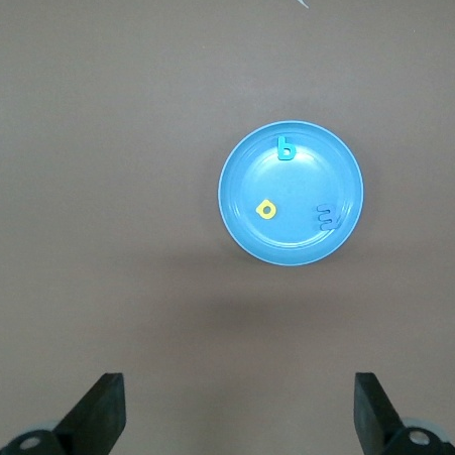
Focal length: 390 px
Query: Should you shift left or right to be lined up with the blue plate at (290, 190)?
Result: right
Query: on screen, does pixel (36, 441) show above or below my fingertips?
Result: below
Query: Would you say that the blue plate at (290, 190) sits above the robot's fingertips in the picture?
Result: yes
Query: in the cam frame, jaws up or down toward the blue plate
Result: up
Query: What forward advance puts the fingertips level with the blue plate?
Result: about 39.2 cm
